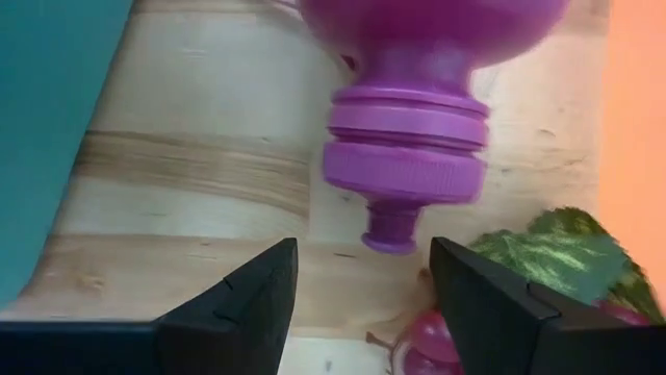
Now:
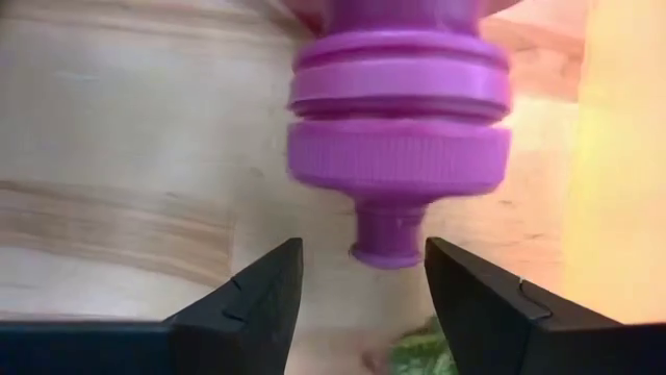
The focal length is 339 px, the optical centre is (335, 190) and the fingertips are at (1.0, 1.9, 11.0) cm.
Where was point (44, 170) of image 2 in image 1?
[168, 124]
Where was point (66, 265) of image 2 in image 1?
[187, 197]
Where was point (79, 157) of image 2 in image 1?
[193, 113]
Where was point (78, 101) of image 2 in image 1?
[191, 71]
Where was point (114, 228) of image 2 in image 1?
[221, 167]
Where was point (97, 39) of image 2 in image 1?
[204, 22]
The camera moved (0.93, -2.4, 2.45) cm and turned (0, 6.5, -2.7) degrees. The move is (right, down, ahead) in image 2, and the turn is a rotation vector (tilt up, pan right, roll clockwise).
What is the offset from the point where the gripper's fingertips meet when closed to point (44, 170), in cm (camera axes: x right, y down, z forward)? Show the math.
Match in image 1: (168, 124)
Lens distortion: small
Corrected for the turn = (168, 124) rotated by (0, -6.5, 2.7) degrees = (121, 110)
Shift in x = 121 − 44 = 77 px
Pixels from centre = 121 − 335 = -214 px
Depth = (focal length × move right − pixels from centre × move ahead) / shift = (339 × 0.93 − (-214) × 2.45) / 77 = (315.27 − (-524.3)) / 77 = 839.57 / 77 = 10.9 cm
Right of the camera ≈ -9.5 cm
Down from the camera ≈ -0.7 cm
Offset = (right, down, depth) − fingertips = (-9.5, -0.7, 10.9) − (1.0, 1.9, 11.0) = (-10.5, -2.6, -0.1) cm
Between the fingers? no
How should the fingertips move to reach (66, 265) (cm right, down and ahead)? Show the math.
Match in image 1: (187, 197)
Lens distortion: small
Corrected for the turn = (187, 197) rotated by (0, -6.5, 2.7) degrees = (138, 189)
Shift in y = 189 − 265 = -76 px
Pixels from centre = 189 − 190 = -1 px
Depth = (focal length × move down − pixels from centre × move ahead) / shift = (339 × (-2.4) − (-1) × 2.45) / (-76) = (-813.6 − (-2.45)) / (-76) = -811.15 / (-76) = 10.7 cm
Right of the camera ≈ -8.7 cm
Down from the camera ≈ 2.4 cm
Offset = (right, down, depth) − fingertips = (-8.7, 2.4, 10.7) − (1.0, 1.9, 11.0) = (-9.7, 0.5, -0.3) cm
Between the fingers? no
